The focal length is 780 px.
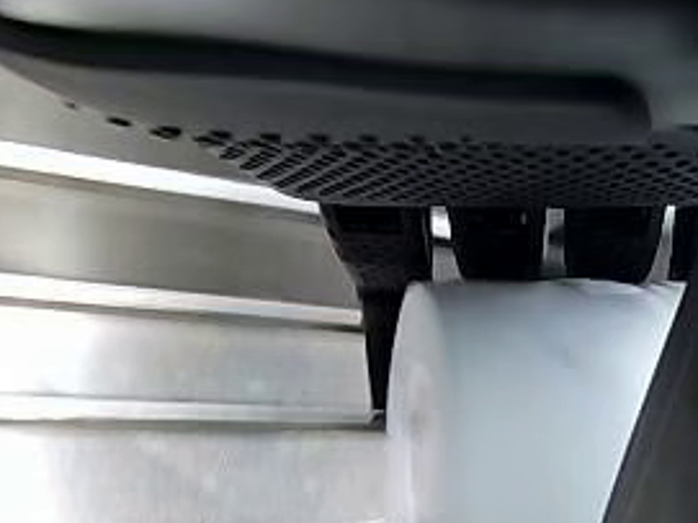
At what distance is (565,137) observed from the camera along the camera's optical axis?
2.51 inches

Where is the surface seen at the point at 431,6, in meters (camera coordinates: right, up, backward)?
(0.005, 0.016, -0.052)

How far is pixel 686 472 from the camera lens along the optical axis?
0.194ft

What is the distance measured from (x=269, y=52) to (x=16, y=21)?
1.6 cm

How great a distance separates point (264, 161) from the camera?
0.09 meters

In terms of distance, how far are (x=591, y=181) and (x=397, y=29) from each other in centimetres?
3.7

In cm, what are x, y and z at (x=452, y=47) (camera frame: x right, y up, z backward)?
(0.7, 1.4, -5.5)

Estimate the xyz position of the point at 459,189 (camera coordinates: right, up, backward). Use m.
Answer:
(0.012, 0.008, -0.088)

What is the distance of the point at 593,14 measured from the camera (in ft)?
0.16

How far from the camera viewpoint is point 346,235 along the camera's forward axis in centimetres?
12.2

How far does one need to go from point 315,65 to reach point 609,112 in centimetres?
2.1

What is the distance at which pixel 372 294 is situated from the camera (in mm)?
144

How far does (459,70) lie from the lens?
5.8cm

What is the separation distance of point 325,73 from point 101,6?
0.01 meters

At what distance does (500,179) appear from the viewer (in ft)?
0.28

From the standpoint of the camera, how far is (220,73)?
6.3cm
